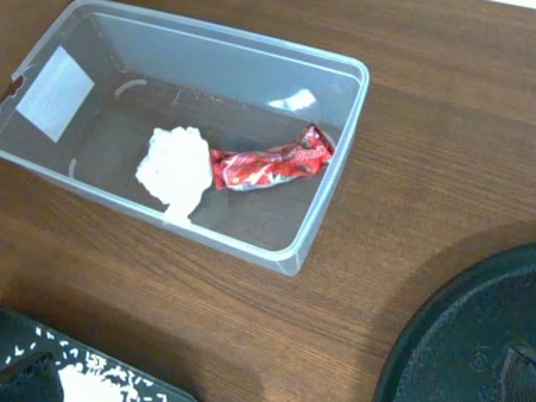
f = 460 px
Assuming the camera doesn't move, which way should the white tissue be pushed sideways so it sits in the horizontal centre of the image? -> right
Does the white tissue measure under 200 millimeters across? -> Yes.
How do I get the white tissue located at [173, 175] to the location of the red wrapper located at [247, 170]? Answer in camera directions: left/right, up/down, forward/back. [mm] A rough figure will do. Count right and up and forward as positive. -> [+73, +3, -10]
